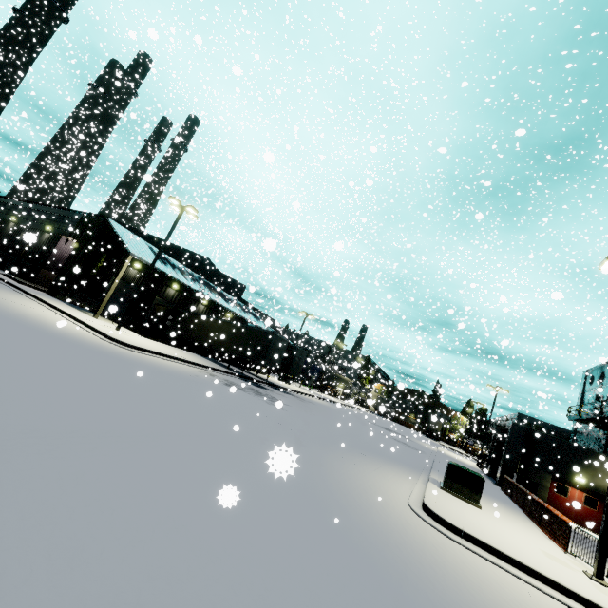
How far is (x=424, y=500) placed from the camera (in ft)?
30.6

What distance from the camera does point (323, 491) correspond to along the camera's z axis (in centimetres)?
731

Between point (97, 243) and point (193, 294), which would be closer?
point (97, 243)

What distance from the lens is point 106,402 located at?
722 cm

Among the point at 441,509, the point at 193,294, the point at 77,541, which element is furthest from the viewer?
the point at 193,294

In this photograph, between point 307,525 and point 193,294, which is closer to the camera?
point 307,525

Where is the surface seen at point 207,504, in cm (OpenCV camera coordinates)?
(-148, 307, 465)

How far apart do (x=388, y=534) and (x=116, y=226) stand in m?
29.1

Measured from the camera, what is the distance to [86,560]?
2891 millimetres

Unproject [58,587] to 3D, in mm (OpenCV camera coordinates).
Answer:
(-2043, 2359, 2529)

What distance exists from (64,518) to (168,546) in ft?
3.79

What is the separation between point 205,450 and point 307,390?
39.0 m

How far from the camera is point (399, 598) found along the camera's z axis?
433 centimetres

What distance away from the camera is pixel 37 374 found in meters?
7.13

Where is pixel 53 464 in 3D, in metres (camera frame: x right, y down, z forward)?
(-3.38, 2.16, 4.11)

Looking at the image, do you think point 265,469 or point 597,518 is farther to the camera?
point 597,518

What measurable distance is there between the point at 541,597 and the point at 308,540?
19.0 feet

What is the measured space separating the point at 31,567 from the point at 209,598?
5.26 ft

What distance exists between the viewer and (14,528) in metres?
2.90

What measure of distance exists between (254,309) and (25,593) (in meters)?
60.8

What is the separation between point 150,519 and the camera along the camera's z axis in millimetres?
3814

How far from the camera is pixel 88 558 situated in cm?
292

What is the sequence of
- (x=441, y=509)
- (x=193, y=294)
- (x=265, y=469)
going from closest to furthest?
(x=265, y=469) → (x=441, y=509) → (x=193, y=294)
